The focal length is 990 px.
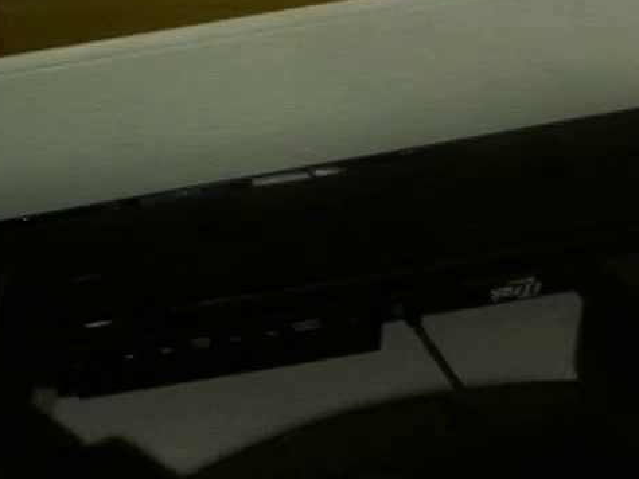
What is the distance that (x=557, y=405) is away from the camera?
0.47m

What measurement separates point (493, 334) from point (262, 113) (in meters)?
0.15

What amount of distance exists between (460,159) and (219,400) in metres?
0.16

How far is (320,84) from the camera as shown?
0.43 meters

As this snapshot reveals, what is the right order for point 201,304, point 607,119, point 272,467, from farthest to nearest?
1. point 272,467
2. point 607,119
3. point 201,304

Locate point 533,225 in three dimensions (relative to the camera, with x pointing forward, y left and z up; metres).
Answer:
(0.377, -0.075, 0.006)

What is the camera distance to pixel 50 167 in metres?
0.42

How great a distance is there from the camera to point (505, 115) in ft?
1.47

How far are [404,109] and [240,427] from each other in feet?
0.53

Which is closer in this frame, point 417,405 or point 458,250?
point 458,250

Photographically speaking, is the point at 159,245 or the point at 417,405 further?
the point at 417,405

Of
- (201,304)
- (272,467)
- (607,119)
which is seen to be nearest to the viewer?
(201,304)

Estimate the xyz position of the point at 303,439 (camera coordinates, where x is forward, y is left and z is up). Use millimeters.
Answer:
(462, 9, -91)

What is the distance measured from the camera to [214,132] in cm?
43.0

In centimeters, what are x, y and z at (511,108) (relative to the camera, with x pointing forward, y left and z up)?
(44.7, -8.1, 5.7)

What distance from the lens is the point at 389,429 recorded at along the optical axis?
46.1 cm

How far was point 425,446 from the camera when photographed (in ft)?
1.50

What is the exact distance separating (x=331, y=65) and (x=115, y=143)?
100mm

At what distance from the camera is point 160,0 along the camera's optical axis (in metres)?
1.08

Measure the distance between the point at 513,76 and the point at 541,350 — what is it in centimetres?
12.7

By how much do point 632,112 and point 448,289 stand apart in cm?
11.6

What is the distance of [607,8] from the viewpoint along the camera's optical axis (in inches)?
17.40

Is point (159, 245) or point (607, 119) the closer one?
point (159, 245)
